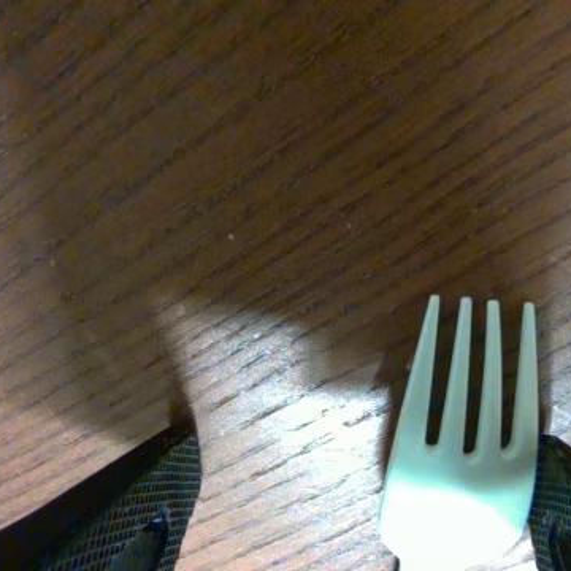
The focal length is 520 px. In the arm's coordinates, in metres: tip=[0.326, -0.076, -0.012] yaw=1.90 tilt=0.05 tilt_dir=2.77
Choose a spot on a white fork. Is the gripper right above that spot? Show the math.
White fork: pixel (456, 500)
Where the gripper would land: (357, 463)
Offset right in the picture ≈ 0.016 m
Offset up in the picture ≈ 0.002 m
Picture right, in the arm's axes = (cos(yaw), sin(yaw)) = (cos(1.90), sin(1.90)) = (-0.323, 0.946)
Picture up, in the arm's axes = (-sin(yaw), cos(yaw)) = (-0.946, -0.323)
Move = offset right · picture right + offset up · picture up = 0.016 · (-0.323, 0.946) + 0.002 · (-0.946, -0.323) = (-0.007, 0.014) m
Goal = tip + move = (0.326, -0.076) + (-0.007, 0.014) = (0.319, -0.062) m
Length of the move = √((-0.007)² + 0.014²) = 0.016 m
Lined up (within 0.02 m)? 0.016 < 0.02, so yes
